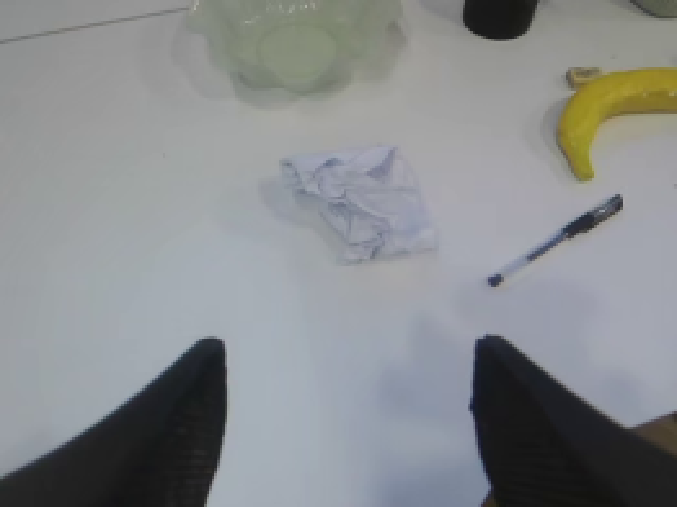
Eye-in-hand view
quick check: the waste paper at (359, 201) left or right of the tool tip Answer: In the photo, the waste paper at (359, 201) is found to the right of the gripper.
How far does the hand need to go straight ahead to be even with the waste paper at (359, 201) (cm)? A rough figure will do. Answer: The forward distance from the fingertips along the gripper's pointing direction to the waste paper at (359, 201) is 28 cm.
